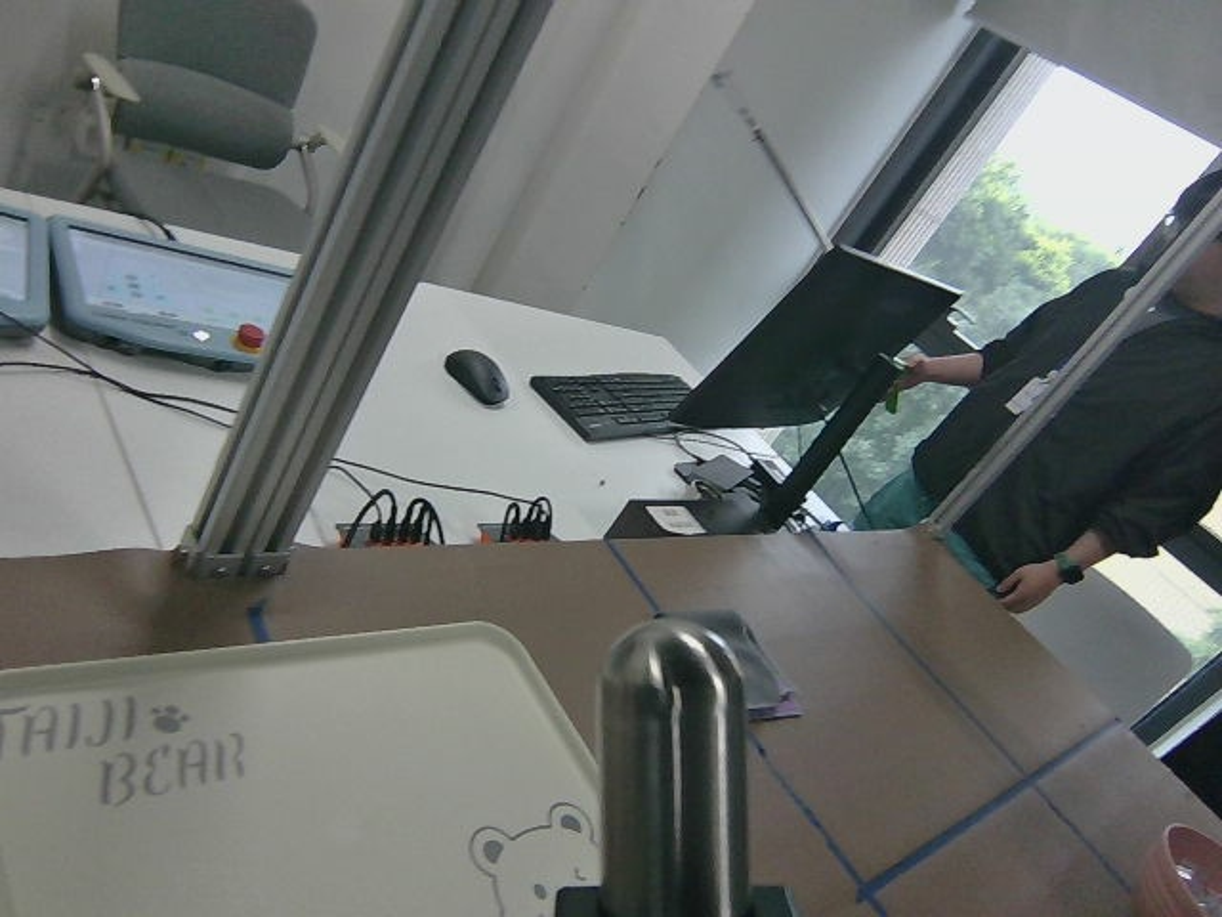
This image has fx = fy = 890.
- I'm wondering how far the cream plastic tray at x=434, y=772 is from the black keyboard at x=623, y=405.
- About 849 mm
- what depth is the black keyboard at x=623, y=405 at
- About 1321 mm
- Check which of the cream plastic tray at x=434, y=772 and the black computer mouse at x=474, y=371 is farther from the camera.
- The black computer mouse
